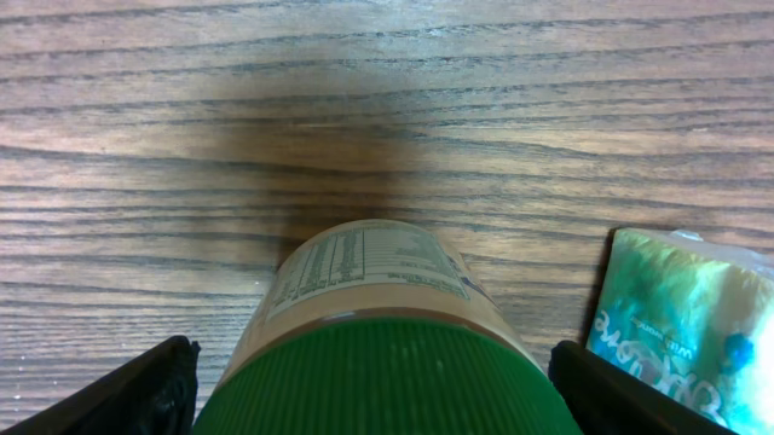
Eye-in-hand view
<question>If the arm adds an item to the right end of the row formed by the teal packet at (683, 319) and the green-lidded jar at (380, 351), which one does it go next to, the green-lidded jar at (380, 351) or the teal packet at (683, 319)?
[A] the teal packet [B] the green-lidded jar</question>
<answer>A</answer>
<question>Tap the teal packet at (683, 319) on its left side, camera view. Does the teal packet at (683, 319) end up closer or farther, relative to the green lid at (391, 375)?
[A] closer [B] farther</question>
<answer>B</answer>
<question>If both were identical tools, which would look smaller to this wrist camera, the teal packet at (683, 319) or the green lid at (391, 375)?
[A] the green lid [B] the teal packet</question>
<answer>B</answer>
